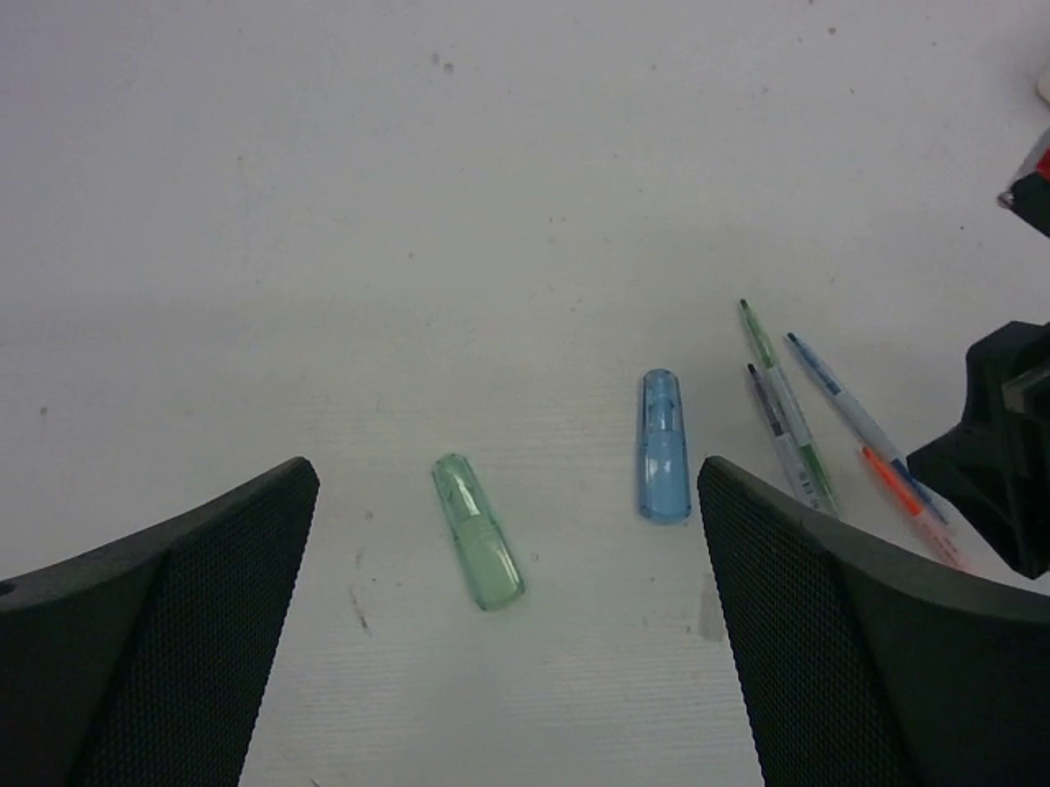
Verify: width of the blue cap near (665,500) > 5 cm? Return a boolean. false
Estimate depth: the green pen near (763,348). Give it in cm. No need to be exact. ~37 cm
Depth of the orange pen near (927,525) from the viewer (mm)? ~358 mm
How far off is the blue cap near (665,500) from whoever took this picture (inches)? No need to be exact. ~14 in
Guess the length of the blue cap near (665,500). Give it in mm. ~85 mm
